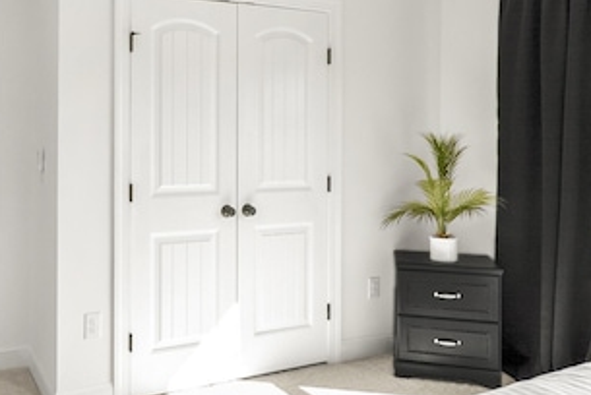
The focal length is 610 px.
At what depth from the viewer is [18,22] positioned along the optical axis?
3.23 metres

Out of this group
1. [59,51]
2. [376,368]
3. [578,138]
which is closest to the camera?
[59,51]

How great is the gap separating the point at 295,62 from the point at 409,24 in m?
0.91

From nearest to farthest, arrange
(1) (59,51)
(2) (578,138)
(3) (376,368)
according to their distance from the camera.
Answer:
1. (1) (59,51)
2. (2) (578,138)
3. (3) (376,368)

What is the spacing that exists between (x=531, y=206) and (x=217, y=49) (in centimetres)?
184

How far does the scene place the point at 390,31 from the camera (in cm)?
386

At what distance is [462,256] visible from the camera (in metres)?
3.77

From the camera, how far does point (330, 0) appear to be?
3539 mm

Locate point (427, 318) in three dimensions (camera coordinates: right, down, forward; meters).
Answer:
(0.67, 0.64, 3.59)

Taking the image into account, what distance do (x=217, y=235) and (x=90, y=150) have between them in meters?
0.84

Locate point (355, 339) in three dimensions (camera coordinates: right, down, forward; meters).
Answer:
(0.32, 0.84, 3.90)

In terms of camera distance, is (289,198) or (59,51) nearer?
(59,51)

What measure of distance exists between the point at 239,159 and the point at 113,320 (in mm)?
1057

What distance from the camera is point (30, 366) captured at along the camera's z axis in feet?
11.0

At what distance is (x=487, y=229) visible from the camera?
152 inches

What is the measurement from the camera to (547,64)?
328 cm

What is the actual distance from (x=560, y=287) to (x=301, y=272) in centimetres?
127

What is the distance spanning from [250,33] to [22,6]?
135cm

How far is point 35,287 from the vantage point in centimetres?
327

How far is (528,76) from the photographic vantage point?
3415 millimetres

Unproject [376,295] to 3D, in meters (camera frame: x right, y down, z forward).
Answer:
(0.46, 0.58, 3.99)

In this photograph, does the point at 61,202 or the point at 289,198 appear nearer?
the point at 61,202

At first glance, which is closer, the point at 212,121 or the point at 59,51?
the point at 59,51
